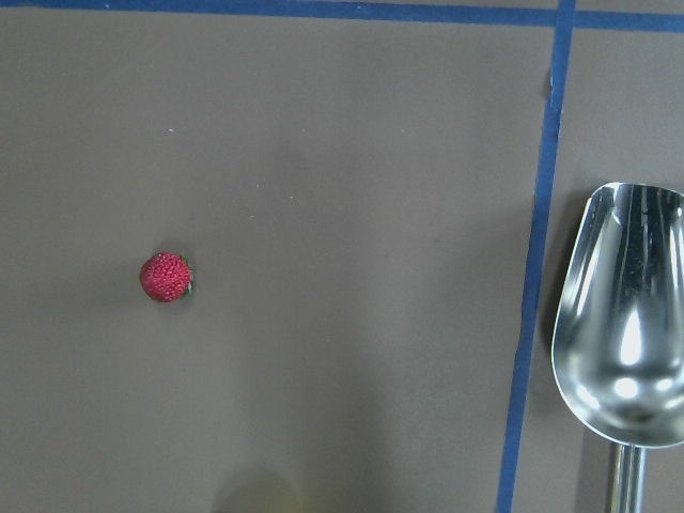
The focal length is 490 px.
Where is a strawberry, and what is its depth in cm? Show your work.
Position in the image: (166, 278)
Opposite edges: (142, 288), (188, 265)
Size in pixels = √((188 − 142)² + (288 − 265)²) = 51 px
True size ≈ 3.1 cm
Depth = focal length × true size ÷ size in pixels = 490 × 3.1 ÷ 51 = 29.8 cm
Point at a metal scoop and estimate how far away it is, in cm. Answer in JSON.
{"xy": [631, 321], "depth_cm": 28.8}
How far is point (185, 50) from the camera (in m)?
0.316
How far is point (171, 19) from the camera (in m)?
0.315
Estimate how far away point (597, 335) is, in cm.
29.1
